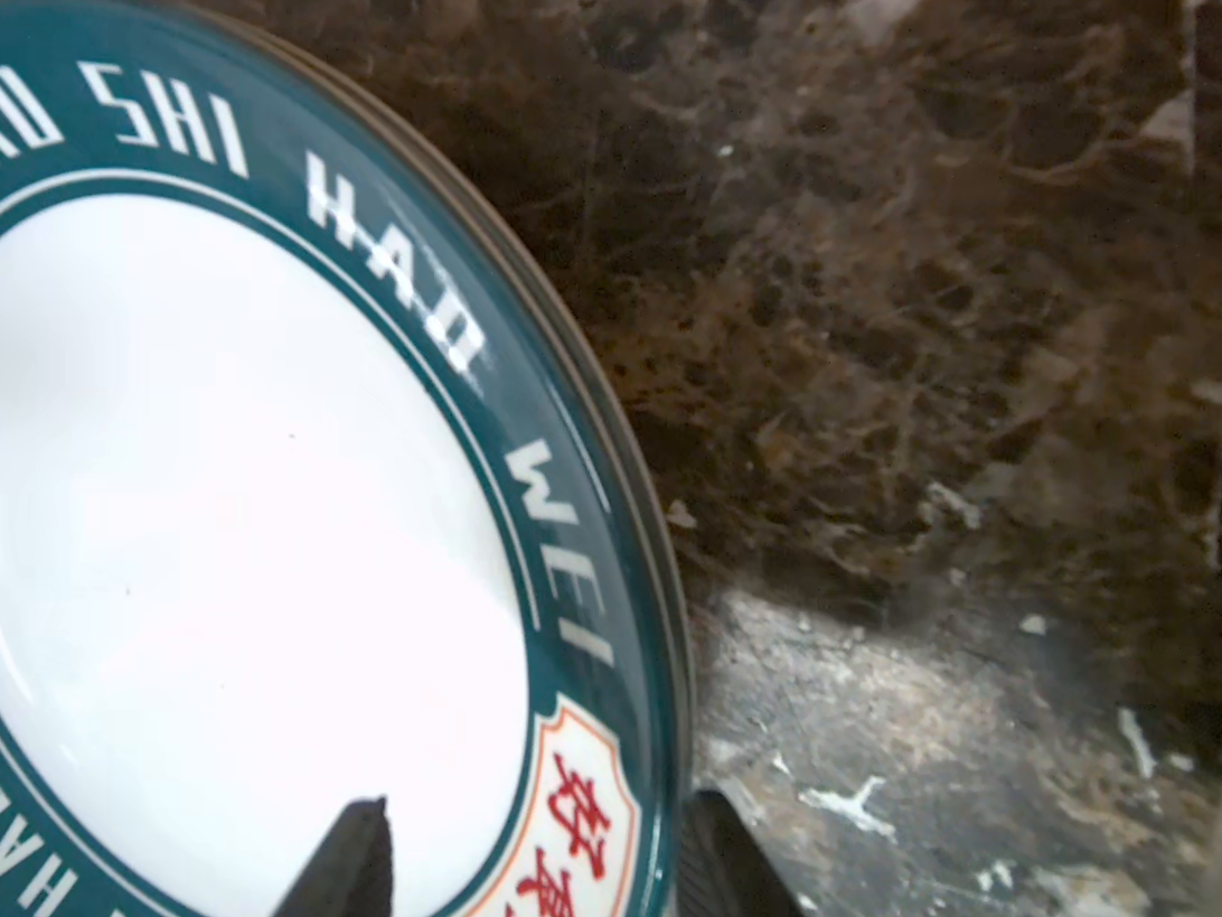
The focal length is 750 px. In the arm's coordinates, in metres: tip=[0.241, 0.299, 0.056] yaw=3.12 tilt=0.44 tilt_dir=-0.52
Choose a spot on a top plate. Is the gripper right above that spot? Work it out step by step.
Top plate: at (227, 550)
Going straight down, the gripper lands at: (581, 734)
Offset right in the image ~ -0.075 m
Offset up in the image ~ 0.010 m
Image right, in the arm's axes = (cos(yaw), sin(yaw)) = (cos(3.12), sin(3.12)) = (-1.000, 0.022)
Image up, in the arm's axes = (-sin(yaw), cos(yaw)) = (-0.022, -1.000)
Move = offset right * image right + offset up * image up = -0.075 * (-1.000, 0.022) + 0.010 * (-0.022, -1.000) = (0.075, -0.012) m
Goal = tip + move = (0.241, 0.299) + (0.075, -0.012) = (0.316, 0.287) m
Distance to move = sqrt(0.075**2 + (-0.012)**2) = 0.076 m
Lined up (within 0.02 m)? 0.076 >= 0.02, so no
